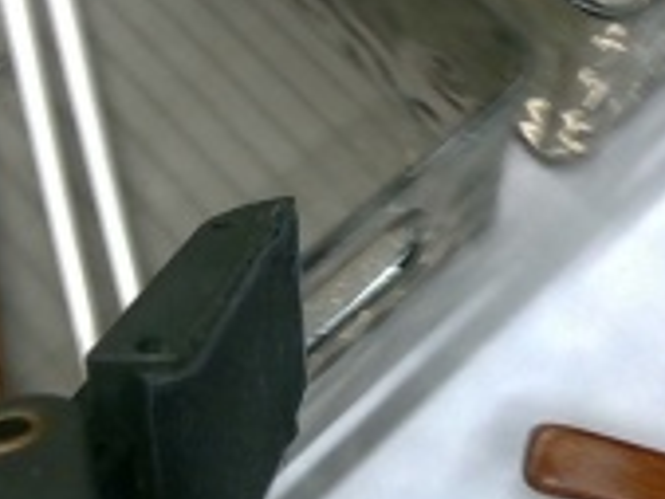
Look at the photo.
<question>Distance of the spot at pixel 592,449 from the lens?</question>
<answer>7 inches</answer>
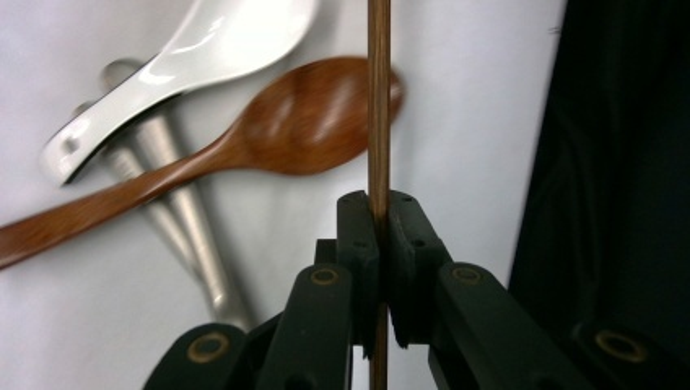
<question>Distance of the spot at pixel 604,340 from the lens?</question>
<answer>2 inches</answer>
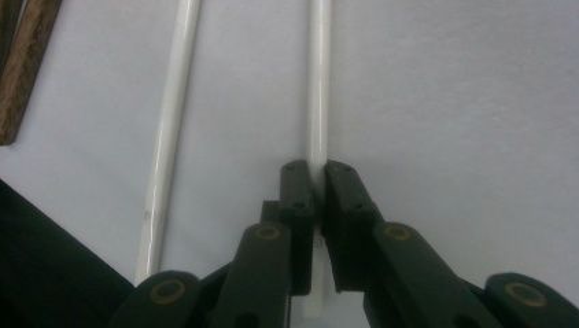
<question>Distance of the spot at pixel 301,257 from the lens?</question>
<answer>3 inches</answer>
